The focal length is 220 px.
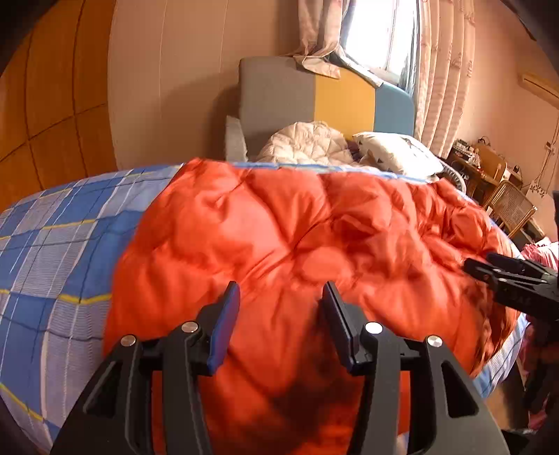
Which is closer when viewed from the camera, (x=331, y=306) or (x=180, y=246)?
(x=331, y=306)

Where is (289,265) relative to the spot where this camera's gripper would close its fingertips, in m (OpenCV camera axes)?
(0.007, -0.015, 0.009)

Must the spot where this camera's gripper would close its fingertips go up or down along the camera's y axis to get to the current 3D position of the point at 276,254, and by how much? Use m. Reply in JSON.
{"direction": "up", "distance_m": 0.022}

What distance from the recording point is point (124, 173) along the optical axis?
1.227ft

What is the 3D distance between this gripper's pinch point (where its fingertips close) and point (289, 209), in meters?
0.063

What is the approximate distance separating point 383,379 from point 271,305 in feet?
0.239

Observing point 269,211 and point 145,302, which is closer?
point 145,302

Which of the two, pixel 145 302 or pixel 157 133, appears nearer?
pixel 145 302

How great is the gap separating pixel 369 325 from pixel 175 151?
4.948 ft

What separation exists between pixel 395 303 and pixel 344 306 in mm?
38

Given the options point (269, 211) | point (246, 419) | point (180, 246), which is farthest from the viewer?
point (269, 211)

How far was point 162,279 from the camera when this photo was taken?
10.8 cm

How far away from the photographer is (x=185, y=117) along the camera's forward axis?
1.121m

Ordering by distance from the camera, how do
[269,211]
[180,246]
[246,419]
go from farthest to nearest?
[269,211] → [180,246] → [246,419]

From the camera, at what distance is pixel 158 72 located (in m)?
0.883

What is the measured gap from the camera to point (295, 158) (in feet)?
2.582

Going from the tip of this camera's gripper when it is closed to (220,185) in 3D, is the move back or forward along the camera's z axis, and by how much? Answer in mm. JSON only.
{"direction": "forward", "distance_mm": 38}

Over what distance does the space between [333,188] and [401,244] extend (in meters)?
0.077

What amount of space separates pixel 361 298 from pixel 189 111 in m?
1.418

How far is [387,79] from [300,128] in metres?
1.054

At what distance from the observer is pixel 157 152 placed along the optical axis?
4.013 feet

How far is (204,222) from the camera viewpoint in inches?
5.28

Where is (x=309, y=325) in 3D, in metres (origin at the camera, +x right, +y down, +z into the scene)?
(0.015, 0.045, 0.101)

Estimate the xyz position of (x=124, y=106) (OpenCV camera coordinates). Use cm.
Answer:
(-101.8, -84.4, 95.1)

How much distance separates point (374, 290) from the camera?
0.374 ft

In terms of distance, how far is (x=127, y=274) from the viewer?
0.110m

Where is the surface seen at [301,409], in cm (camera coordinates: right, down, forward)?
(1.0, 8.0, 7.4)
